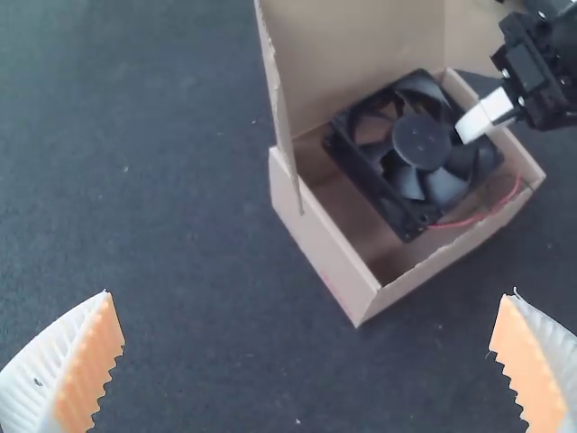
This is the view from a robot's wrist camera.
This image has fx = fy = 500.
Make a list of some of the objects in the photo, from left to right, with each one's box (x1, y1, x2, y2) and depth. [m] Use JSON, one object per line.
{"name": "cardboard box", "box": [255, 0, 545, 326], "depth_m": 0.306}
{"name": "black cooling fan", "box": [324, 69, 503, 242], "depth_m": 0.319}

